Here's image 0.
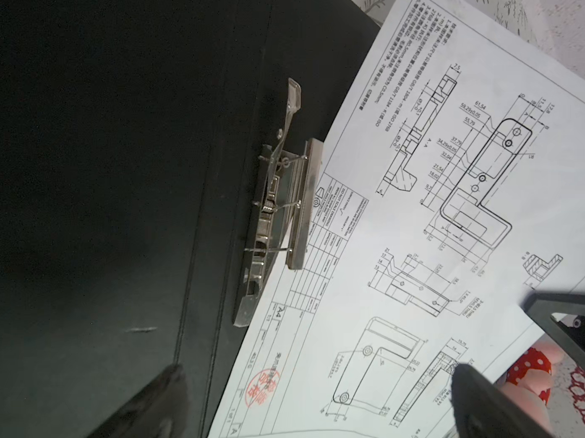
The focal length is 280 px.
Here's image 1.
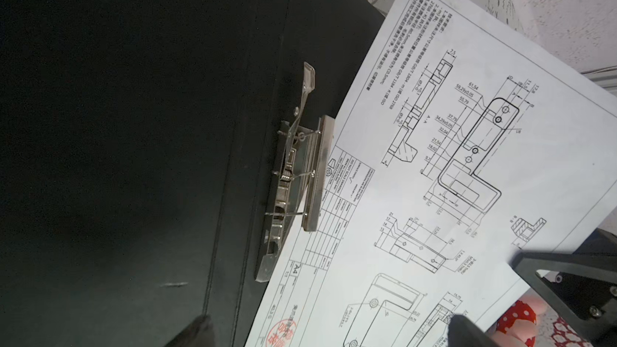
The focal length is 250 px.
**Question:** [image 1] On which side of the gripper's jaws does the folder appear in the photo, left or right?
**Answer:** left

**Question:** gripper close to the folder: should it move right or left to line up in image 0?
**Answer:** left

